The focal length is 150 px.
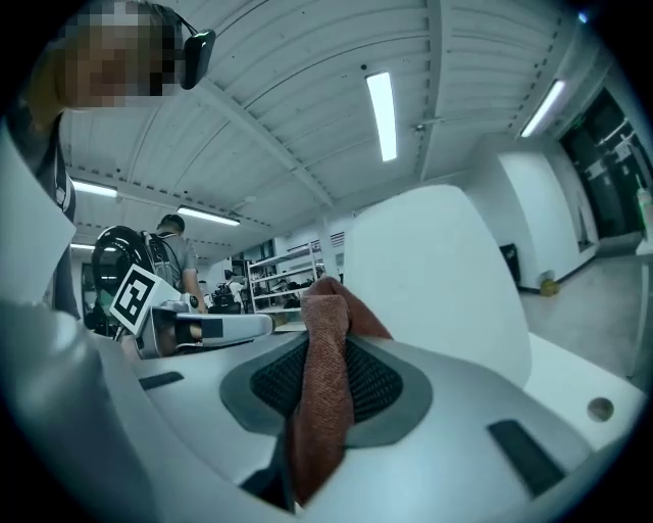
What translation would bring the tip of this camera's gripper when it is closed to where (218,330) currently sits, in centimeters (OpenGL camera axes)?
(-9.6, -1.8, -1.5)

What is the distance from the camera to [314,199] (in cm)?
340.8

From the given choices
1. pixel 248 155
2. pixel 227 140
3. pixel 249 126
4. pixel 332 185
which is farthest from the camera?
pixel 332 185

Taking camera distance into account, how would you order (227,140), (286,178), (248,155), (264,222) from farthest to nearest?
(264,222) → (286,178) → (248,155) → (227,140)

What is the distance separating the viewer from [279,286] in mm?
3689

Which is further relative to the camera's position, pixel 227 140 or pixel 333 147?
pixel 333 147

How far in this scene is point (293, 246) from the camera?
5.59m

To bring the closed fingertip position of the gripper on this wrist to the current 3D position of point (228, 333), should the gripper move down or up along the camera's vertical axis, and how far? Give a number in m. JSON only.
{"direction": "down", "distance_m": 0.021}

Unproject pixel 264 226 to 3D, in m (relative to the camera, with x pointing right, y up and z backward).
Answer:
(-1.731, 0.844, -4.094)

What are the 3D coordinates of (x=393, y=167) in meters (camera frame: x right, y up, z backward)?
(1.290, 1.731, -2.604)

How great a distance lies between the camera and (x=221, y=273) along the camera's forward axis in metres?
5.06

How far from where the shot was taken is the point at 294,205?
11.374 ft

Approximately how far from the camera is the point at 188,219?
8.787ft

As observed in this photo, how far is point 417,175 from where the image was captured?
2.74 m

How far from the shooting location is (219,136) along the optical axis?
1.35m

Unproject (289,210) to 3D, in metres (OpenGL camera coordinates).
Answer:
(-0.918, 1.117, -3.641)

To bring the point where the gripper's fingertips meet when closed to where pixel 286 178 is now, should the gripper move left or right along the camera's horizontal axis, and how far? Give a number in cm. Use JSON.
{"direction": "left", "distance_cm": 70.1}

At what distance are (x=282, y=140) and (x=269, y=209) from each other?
74.41 inches

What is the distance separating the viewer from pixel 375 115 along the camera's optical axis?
115.7 cm

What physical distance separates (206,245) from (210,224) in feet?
4.14

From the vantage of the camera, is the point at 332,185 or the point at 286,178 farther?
the point at 332,185

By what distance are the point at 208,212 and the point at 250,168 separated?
1.07 m

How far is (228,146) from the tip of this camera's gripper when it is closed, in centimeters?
241.0

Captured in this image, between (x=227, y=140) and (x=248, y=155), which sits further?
(x=248, y=155)

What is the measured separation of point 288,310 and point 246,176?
2.75m

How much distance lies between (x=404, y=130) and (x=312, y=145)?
1.38 metres

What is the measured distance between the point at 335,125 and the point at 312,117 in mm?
315
